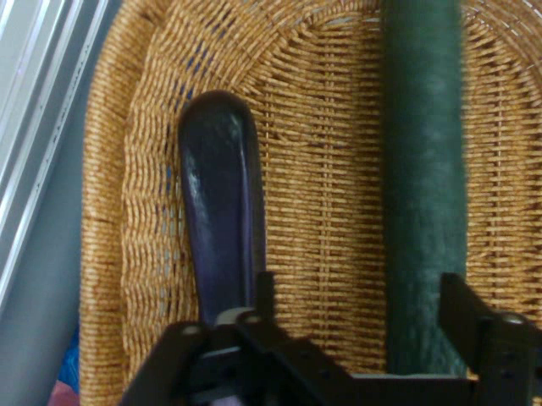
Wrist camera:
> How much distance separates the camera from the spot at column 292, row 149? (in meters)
about 0.28 meters
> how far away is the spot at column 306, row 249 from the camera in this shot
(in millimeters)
about 281 millimeters
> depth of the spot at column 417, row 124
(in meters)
about 0.24 meters
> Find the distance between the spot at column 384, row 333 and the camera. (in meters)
about 0.27 meters
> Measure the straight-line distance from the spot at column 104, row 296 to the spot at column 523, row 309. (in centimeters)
about 20 centimeters
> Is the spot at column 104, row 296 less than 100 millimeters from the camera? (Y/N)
N
